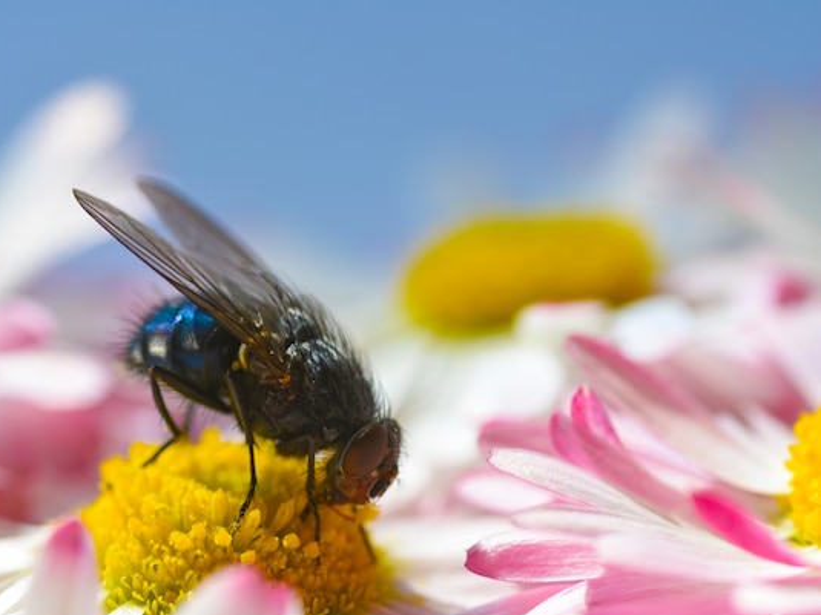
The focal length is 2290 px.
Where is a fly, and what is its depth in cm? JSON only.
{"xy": [255, 355], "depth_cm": 6.2}
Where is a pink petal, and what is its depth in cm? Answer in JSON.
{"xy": [679, 417], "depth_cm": 6.8}
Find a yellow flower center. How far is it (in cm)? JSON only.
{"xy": [198, 534], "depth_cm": 6.1}
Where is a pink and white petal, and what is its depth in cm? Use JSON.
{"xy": [20, 217], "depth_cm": 9.0}
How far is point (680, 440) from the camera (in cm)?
6.7
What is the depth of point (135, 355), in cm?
6.5
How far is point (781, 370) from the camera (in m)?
0.081
